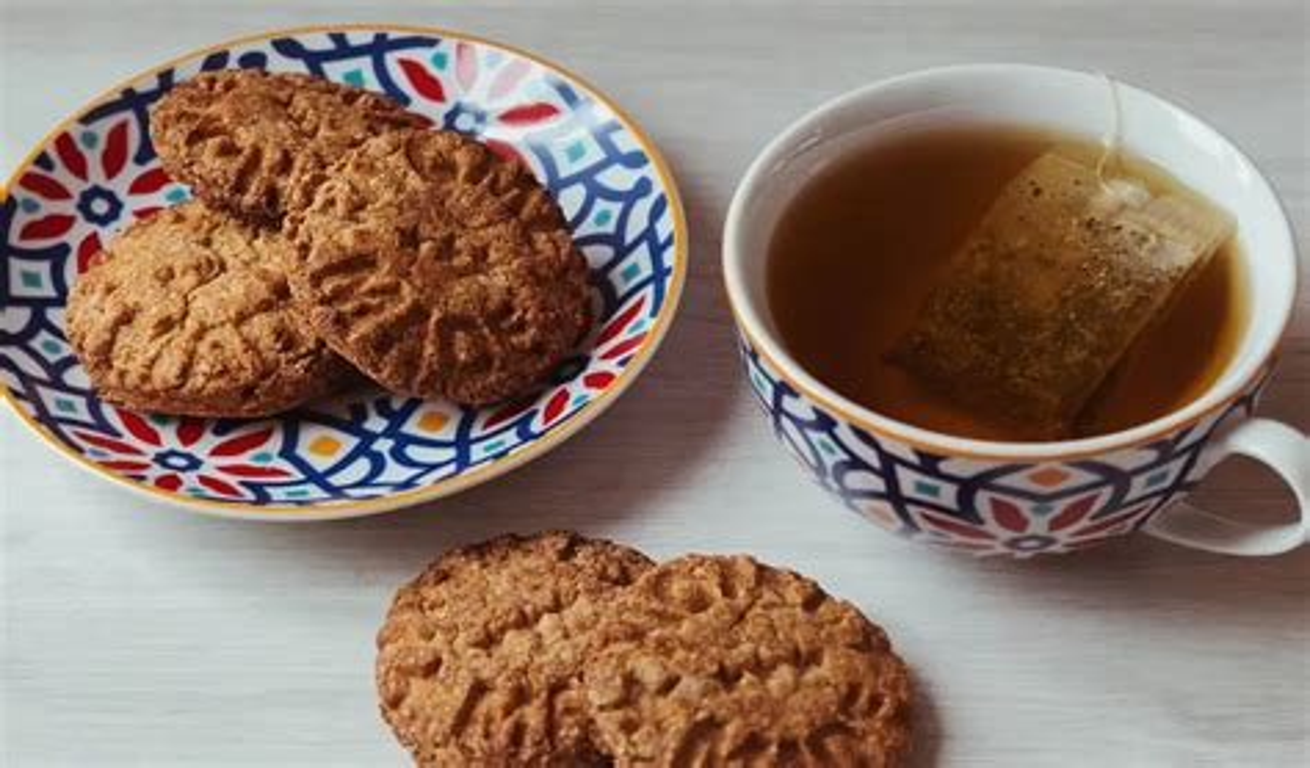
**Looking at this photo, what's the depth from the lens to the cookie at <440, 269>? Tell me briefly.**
I'd estimate 0.503 m.

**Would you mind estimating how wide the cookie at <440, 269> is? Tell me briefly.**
Close to 0.056 m.

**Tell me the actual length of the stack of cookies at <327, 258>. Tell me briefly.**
I'd guess 0.096 m.

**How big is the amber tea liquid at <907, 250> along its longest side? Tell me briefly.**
0.086 m.

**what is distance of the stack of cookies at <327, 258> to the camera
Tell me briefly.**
0.495 m, roughly.

